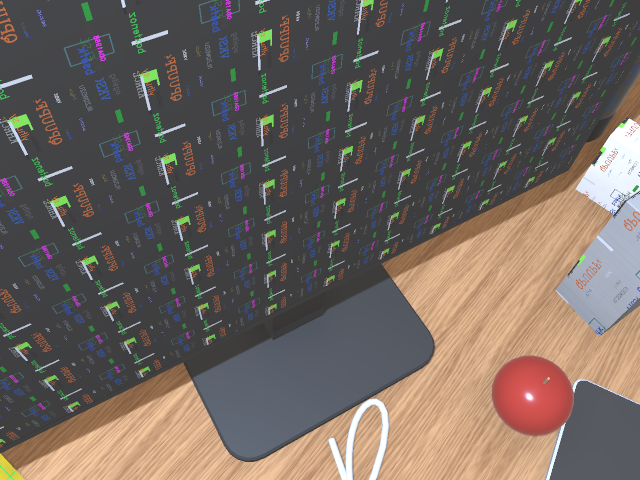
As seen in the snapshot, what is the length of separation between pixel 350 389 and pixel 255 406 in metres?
0.087

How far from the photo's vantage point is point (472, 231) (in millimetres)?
701

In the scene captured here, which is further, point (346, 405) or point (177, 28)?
point (346, 405)

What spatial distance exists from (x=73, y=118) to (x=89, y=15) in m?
0.049

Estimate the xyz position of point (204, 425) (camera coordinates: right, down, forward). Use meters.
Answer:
(-0.103, 0.166, 0.576)

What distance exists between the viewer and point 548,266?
2.238 feet

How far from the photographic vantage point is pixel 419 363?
23.88 inches

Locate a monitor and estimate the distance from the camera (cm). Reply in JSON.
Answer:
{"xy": [263, 187], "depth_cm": 38.5}

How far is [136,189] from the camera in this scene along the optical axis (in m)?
0.327

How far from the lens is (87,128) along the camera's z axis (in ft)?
0.916

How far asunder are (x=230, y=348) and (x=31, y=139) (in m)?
0.368

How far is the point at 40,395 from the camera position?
1.440 ft

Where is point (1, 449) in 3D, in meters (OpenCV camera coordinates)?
(-0.233, 0.153, 0.472)

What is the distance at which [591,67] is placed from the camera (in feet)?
1.611

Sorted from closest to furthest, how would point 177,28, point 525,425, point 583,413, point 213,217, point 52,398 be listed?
point 177,28
point 213,217
point 52,398
point 525,425
point 583,413

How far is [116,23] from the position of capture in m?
0.247

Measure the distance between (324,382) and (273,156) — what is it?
0.950ft

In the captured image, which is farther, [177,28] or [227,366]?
[227,366]
